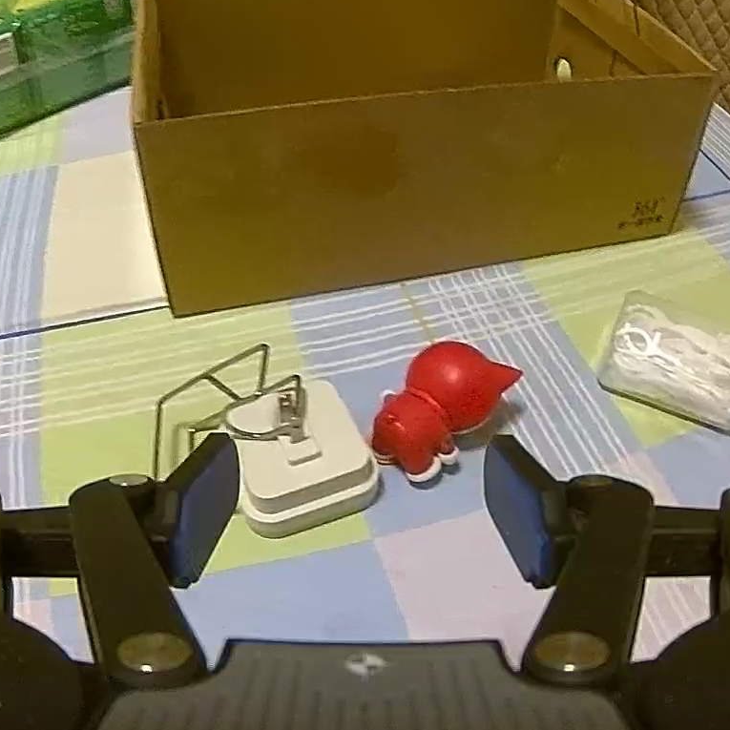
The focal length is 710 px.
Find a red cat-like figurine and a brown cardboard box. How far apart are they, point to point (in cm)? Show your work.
Red cat-like figurine: pixel (454, 389), depth ≈ 32.1 cm
Brown cardboard box: pixel (343, 122), depth ≈ 33.6 cm
Difference in the image plane ≈ 13.5 cm
Depth difference = 33.6 − 32.1 = 1.5 cm
Straight-line distance = √(difference in the image plane² + depth difference²) = √(13.5² + 1.5²) = 13.6 cm
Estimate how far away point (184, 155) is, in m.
0.327
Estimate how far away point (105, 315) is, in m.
0.399
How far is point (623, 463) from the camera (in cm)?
33.1
